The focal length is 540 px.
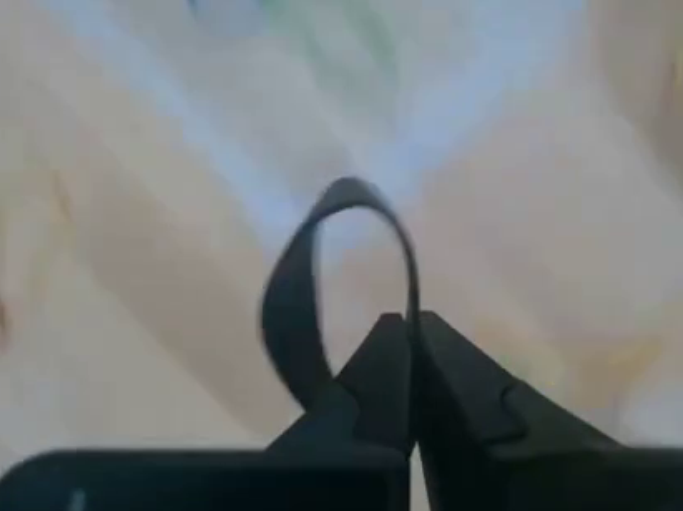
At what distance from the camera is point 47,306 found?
0.250m

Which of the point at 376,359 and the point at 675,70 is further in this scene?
the point at 675,70

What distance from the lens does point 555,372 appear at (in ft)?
0.869

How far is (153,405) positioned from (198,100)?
145 millimetres

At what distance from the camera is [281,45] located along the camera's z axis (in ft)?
0.790

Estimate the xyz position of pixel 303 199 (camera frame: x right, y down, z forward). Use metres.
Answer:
(-0.018, -0.026, 0.249)

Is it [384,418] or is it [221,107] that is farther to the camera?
[221,107]

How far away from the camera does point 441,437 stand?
69 mm

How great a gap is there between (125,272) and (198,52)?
0.106 m

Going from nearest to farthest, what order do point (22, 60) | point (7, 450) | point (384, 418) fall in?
1. point (384, 418)
2. point (22, 60)
3. point (7, 450)

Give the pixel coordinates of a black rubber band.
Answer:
[334,281]

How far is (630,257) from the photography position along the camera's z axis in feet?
0.853

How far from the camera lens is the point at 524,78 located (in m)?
0.248

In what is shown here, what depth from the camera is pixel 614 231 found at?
258mm

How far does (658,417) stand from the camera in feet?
0.886

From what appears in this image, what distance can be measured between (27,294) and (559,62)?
268 mm

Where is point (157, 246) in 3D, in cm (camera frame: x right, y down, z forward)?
(-8.5, -0.4, 24.9)

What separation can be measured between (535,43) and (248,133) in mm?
137
